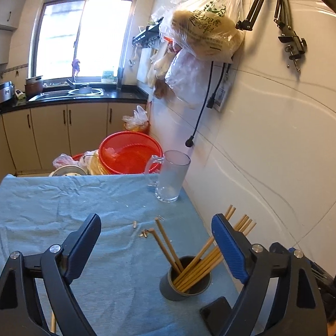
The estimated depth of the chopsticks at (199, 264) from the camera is 10 in.
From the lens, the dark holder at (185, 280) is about 10 in away.
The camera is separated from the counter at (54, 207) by 14 in.
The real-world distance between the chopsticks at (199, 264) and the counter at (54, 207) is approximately 16 in.
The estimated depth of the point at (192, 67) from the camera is 21 in.
